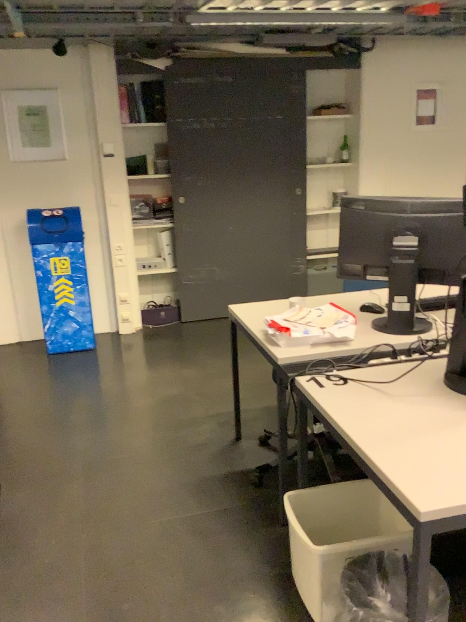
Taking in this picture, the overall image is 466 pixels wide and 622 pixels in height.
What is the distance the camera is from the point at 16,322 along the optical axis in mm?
4817

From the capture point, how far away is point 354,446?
5.15ft

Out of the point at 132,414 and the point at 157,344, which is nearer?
the point at 132,414

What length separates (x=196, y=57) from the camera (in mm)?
4689

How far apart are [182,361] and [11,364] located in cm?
126

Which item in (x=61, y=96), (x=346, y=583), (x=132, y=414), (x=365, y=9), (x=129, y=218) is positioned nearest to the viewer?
(x=346, y=583)

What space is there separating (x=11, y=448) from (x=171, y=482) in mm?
965

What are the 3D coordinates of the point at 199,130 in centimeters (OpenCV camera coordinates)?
(-27, -145, 483)

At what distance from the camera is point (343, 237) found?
8.33 ft

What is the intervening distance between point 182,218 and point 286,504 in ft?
10.8

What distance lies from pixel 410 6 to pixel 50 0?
5.90ft

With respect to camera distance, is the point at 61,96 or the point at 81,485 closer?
the point at 81,485

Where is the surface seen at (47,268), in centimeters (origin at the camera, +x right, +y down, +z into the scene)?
(-138, -32, 444)

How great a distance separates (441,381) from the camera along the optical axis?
1.92 m

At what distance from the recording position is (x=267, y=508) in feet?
8.32

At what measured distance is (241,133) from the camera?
4.92 meters

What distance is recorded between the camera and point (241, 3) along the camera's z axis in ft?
9.67

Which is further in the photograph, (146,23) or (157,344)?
(157,344)

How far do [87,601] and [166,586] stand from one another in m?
0.27

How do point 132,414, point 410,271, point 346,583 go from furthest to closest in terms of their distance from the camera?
point 132,414 > point 410,271 > point 346,583

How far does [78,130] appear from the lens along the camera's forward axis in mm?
4566

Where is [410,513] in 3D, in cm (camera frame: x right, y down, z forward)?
(38, 44, 128)

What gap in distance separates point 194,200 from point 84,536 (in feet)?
10.3
